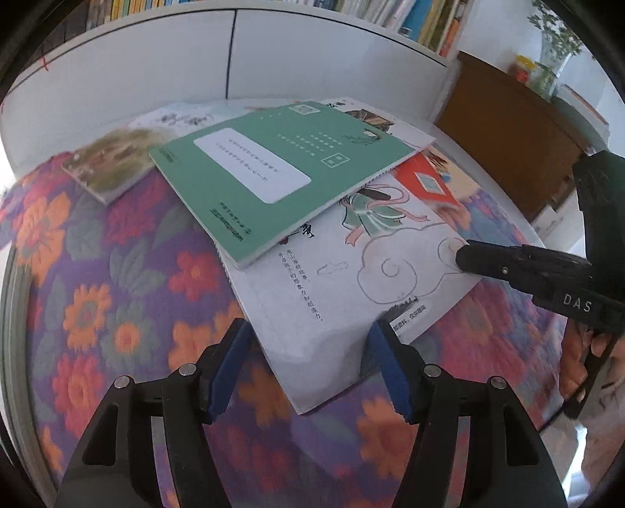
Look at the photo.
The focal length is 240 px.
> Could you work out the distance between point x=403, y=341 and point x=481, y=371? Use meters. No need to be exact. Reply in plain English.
My estimate is 0.08 meters.
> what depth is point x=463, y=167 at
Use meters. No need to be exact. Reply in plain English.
Point x=463, y=167 sits about 0.34 meters away.
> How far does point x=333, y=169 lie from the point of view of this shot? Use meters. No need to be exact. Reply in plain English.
I'd estimate 0.18 meters.
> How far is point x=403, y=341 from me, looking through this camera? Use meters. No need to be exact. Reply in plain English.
Around 0.13 meters.
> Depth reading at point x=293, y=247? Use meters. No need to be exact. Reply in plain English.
0.15 meters or so.
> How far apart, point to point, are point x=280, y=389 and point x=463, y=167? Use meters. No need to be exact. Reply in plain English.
It comes to 0.44 meters.
